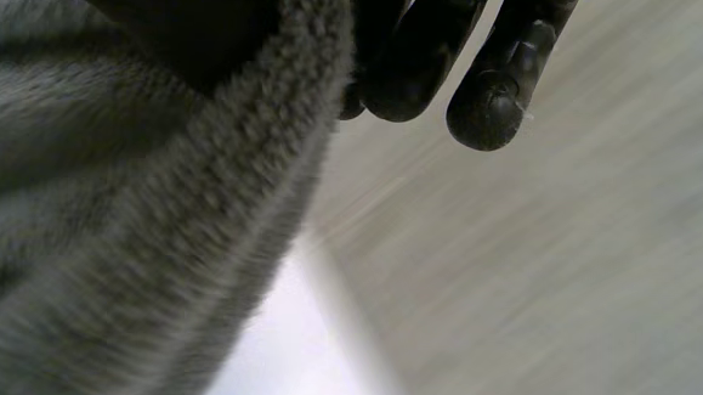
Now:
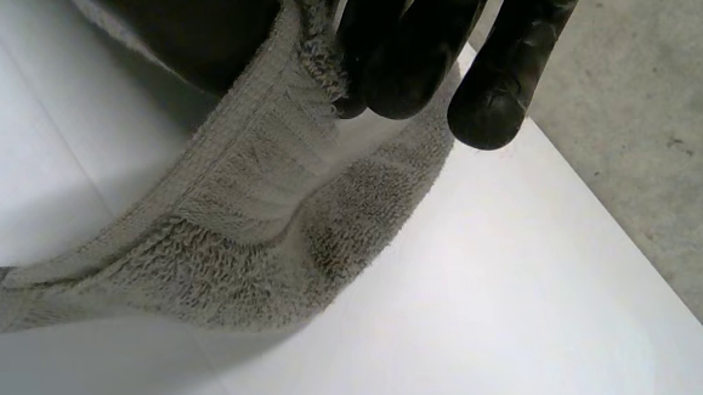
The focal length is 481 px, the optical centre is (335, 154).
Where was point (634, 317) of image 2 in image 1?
out of view
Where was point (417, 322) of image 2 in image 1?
out of view
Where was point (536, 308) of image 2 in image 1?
out of view
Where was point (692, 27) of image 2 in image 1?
out of view
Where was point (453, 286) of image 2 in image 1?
out of view
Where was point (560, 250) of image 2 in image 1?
out of view
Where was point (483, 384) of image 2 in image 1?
out of view
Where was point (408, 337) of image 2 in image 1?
out of view
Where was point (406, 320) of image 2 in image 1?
out of view
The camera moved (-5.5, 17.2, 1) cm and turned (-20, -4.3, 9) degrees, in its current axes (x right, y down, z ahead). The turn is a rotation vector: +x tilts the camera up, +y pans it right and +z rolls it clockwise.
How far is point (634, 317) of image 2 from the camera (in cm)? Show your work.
Match in image 1: out of view, so can't triangulate
Depth ≈ 46.0 cm
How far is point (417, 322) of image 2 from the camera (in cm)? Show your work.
Match in image 1: out of view, so can't triangulate
Depth ≈ 26.5 cm
